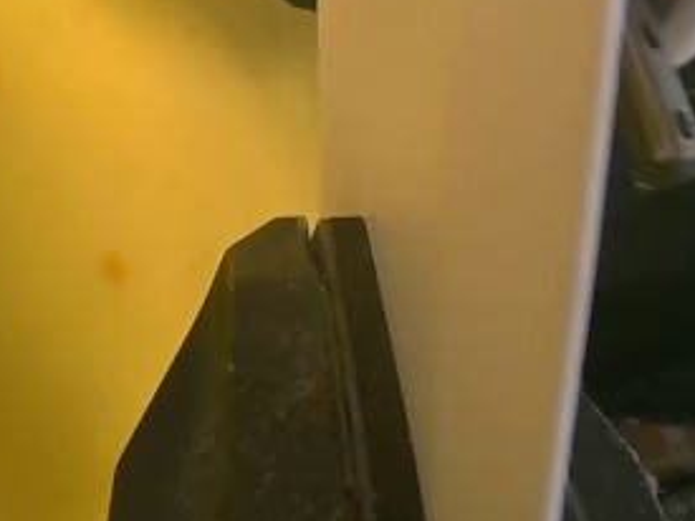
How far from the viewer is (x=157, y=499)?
62mm

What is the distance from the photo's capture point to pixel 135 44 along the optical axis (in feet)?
0.61

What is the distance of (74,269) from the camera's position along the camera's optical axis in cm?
15.1

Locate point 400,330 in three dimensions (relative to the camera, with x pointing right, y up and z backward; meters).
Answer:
(0.003, -0.005, -0.069)

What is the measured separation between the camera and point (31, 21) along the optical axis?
164 mm

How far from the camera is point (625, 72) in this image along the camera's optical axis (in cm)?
21.0

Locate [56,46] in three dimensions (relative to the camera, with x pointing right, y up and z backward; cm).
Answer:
(-5.0, 3.7, -16.7)

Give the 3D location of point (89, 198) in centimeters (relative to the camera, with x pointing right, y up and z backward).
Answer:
(-4.2, 1.0, -15.9)

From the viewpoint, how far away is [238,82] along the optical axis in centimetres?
21.1

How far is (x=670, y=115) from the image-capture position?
0.20 meters

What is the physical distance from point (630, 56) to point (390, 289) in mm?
155

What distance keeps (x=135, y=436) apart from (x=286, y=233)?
2.4 centimetres

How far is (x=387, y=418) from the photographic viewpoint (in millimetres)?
66

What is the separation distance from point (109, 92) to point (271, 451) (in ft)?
0.41

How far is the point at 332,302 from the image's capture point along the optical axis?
74 millimetres
